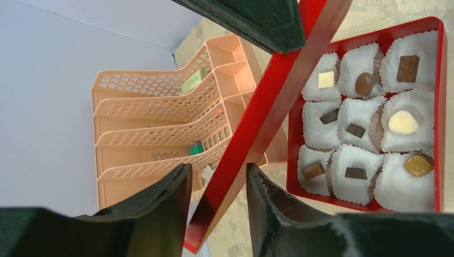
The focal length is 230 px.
Query: After going 0.27m forward, am I still short of the cream-white chocolate at pixel (402,124)? Yes or no?
Result: no
Query: After going 0.094m forward, am I still short of the red box at pixel (382,37)? Yes or no?
Result: yes
Query: In the photo, does the red box at pixel (382,37) appear to the left of the hand? Yes or no?
Result: no
Query: Which way to the cream-white chocolate at pixel (402,124) from the tool tip, left or right?
Result: right
